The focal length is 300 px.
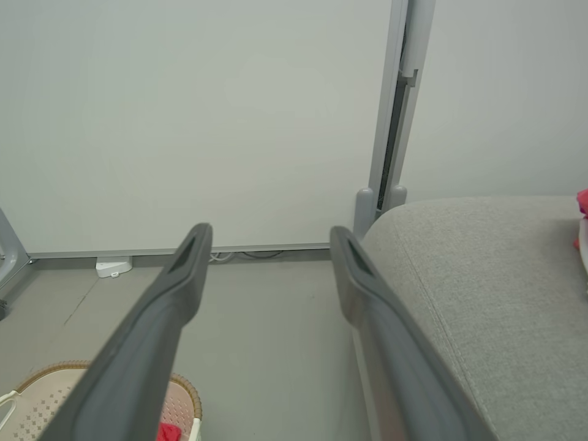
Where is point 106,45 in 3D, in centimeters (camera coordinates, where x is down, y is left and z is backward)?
(-33.3, 35.7, -53.1)

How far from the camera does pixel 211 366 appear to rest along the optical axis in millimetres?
602

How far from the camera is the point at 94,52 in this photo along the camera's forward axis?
0.536 m

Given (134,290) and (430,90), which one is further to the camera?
(134,290)

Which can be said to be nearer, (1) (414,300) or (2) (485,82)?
(1) (414,300)

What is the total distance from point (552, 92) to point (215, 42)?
2.297ft

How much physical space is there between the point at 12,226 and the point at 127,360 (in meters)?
0.985

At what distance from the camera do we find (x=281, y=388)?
0.570 meters

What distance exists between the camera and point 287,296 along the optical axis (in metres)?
0.770

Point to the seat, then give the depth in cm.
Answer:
(496, 276), 31.3 cm

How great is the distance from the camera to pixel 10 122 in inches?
23.19

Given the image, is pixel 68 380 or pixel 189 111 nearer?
pixel 68 380

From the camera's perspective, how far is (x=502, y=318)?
0.273 meters

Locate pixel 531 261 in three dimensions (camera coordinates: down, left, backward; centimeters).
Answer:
(4.3, -25.0, -32.4)

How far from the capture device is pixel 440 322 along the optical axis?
0.294 meters

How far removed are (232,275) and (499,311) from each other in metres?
0.662

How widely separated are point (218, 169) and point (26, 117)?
0.423 metres

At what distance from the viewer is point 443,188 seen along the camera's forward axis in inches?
29.88
